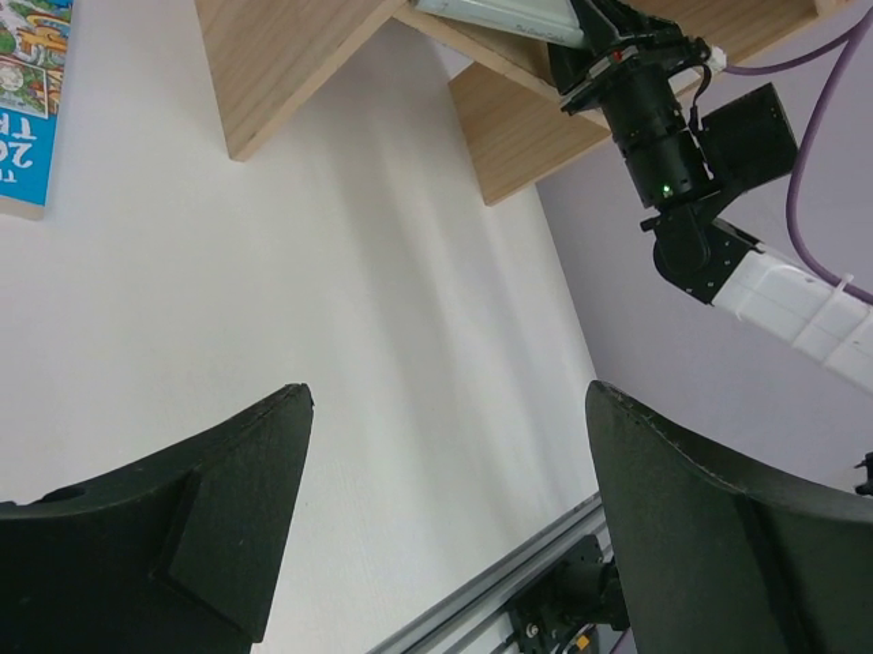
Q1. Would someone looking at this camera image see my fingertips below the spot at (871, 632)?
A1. No

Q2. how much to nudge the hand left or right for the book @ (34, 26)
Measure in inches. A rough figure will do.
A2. Left: 11 inches

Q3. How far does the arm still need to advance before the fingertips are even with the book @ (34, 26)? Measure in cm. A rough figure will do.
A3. Approximately 30 centimetres

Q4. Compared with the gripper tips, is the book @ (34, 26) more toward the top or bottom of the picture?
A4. Top

